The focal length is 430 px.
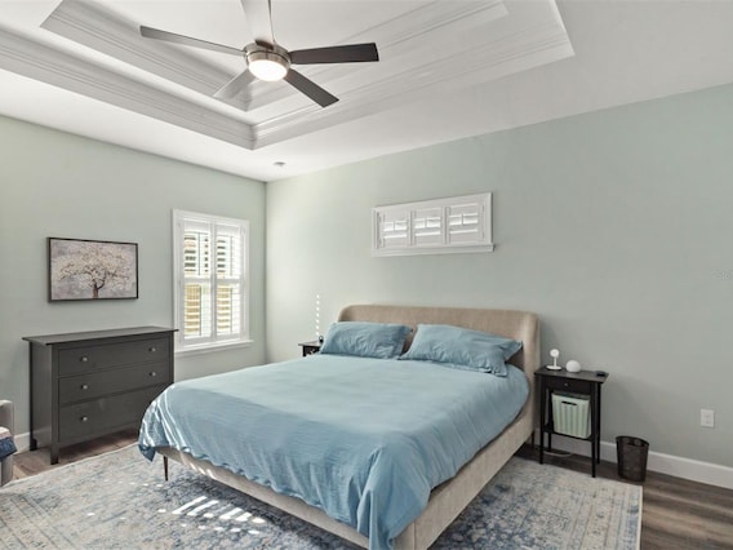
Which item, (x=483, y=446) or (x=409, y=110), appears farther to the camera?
(x=409, y=110)

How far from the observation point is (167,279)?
4.60 metres

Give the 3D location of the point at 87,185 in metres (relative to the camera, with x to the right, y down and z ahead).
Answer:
(-2.60, -0.83, 3.93)

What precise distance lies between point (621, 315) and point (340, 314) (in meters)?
2.67

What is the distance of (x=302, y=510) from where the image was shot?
6.97 ft

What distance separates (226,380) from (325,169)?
3.03 m

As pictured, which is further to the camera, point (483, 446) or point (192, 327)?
point (192, 327)

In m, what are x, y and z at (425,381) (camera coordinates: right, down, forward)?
(0.40, 0.73, 2.99)

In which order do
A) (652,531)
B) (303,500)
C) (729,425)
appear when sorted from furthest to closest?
1. (729,425)
2. (652,531)
3. (303,500)

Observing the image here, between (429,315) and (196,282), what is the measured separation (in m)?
2.66

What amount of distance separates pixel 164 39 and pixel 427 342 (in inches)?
112

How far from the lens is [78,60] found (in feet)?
9.58

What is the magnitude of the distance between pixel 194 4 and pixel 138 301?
2907 mm

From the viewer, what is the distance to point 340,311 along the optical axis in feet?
16.3

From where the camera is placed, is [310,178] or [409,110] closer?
[409,110]

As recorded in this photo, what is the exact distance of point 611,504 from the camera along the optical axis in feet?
9.00

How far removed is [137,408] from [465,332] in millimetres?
2949

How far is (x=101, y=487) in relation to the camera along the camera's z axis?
2.84 m

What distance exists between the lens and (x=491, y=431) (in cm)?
266

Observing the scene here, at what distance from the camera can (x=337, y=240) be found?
5.10 metres

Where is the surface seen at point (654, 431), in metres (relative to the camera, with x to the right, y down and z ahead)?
(2.12, 1.16, 3.28)

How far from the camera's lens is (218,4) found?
8.34 ft

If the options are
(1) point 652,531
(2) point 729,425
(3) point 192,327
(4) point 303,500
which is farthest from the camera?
(3) point 192,327
